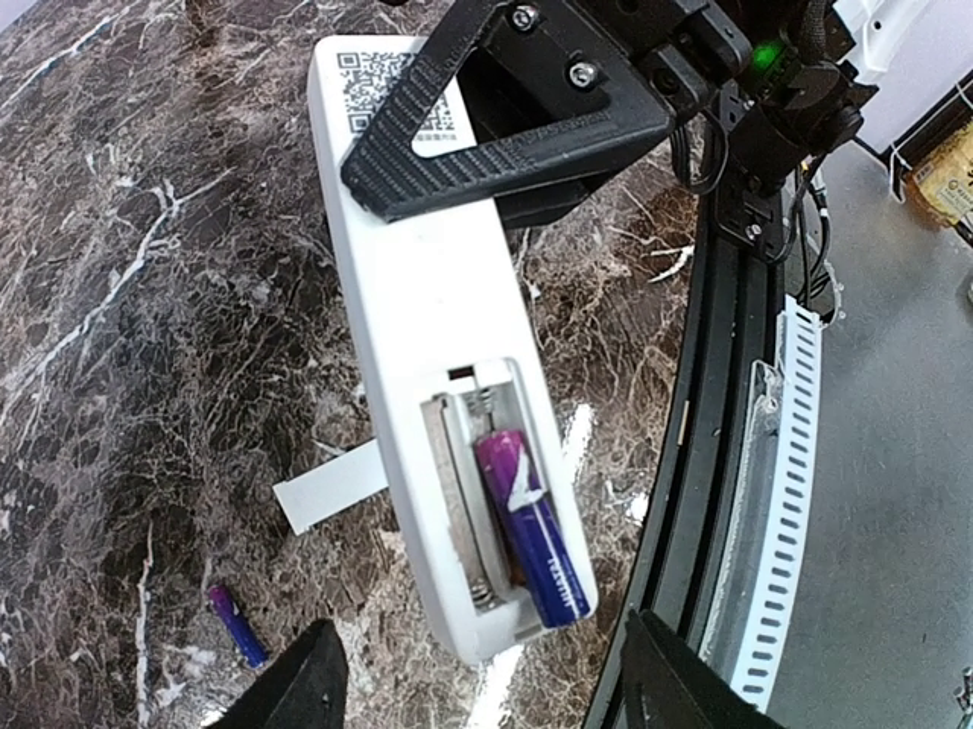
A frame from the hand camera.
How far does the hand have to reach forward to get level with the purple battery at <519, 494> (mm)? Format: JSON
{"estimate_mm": 20}
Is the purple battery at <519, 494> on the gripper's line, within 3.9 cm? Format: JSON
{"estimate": true}
